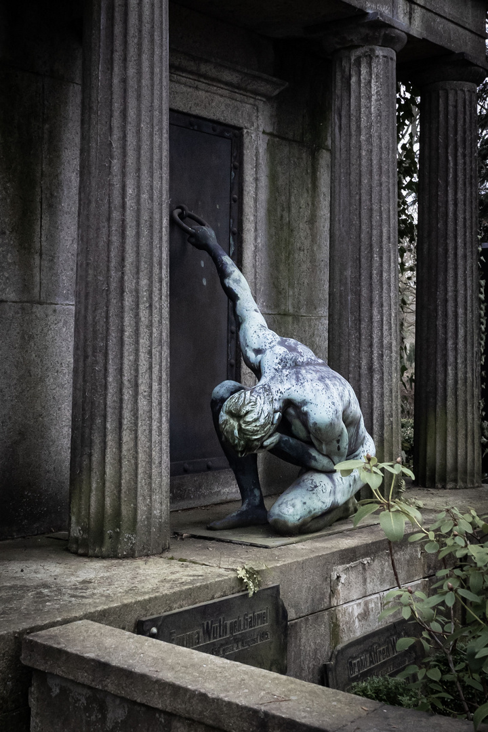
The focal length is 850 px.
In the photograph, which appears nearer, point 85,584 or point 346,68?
point 85,584

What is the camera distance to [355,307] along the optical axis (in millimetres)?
6453

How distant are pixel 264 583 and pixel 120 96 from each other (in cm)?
273

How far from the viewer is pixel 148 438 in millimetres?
4684

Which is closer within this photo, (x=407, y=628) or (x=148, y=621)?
(x=148, y=621)

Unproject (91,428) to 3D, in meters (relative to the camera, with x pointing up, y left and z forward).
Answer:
(-0.34, 0.83, 4.61)

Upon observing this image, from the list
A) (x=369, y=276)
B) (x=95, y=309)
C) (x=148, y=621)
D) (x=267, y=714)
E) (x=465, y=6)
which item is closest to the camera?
(x=267, y=714)

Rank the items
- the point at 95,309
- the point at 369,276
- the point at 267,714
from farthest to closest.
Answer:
the point at 369,276 > the point at 95,309 > the point at 267,714

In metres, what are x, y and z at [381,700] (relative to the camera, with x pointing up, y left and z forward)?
(-1.51, -0.62, 3.82)

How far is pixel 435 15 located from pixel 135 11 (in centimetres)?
350

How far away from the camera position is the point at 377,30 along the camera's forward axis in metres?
6.45

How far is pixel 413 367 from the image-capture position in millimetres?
15797

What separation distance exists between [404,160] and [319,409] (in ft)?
14.8

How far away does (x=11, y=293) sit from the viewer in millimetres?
5285

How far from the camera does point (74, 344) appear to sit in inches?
188

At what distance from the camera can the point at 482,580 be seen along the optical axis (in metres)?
2.86

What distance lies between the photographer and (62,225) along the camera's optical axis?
18.3 ft

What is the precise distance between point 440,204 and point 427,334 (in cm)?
117

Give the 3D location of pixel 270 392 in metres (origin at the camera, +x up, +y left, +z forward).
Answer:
(-0.15, -0.15, 4.80)

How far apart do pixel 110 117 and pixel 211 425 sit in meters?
2.86

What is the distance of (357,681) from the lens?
4.73m

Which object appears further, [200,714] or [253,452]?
[253,452]

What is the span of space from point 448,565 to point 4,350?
125 inches
